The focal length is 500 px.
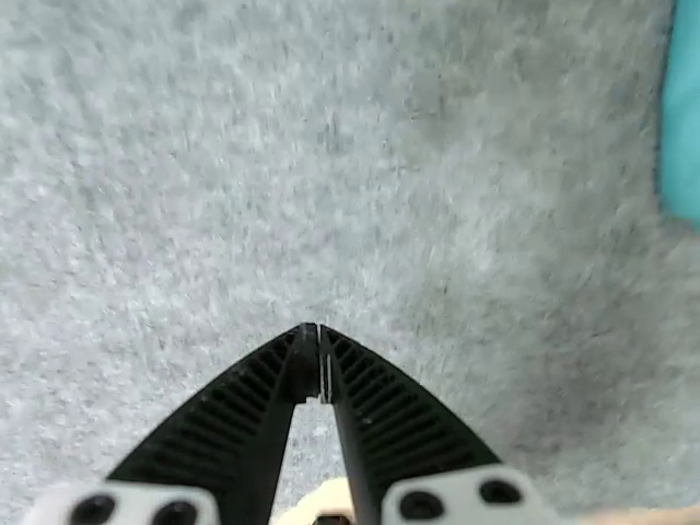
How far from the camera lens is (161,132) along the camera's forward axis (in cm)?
17.0

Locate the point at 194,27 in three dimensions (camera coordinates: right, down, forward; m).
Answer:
(-0.045, -0.071, 0.156)

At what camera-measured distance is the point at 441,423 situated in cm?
9.2

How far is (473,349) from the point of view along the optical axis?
21.1cm

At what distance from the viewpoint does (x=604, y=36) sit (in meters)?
0.157

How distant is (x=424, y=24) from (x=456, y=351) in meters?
0.128

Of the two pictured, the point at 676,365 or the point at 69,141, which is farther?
the point at 676,365

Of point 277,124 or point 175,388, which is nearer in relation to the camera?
point 277,124

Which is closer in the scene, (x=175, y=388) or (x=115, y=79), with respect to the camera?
(x=115, y=79)

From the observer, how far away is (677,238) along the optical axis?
188mm

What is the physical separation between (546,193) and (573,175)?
11 mm

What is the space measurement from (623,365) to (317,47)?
0.180 metres

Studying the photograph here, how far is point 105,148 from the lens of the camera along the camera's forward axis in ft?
0.566

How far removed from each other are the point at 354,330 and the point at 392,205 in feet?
0.186

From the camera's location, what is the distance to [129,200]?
0.594 feet

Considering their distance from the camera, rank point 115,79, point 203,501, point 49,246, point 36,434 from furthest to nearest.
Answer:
point 36,434
point 49,246
point 115,79
point 203,501

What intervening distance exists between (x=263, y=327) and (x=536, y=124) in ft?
0.421

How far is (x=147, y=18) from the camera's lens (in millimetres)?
154

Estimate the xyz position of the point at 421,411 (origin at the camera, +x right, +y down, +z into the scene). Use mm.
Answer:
(16, 30, 96)

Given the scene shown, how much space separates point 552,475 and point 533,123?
0.572ft

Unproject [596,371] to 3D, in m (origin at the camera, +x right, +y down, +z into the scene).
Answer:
(0.112, 0.049, 0.215)

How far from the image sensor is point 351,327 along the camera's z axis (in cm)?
20.6

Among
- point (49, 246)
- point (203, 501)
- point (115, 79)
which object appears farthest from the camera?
point (49, 246)
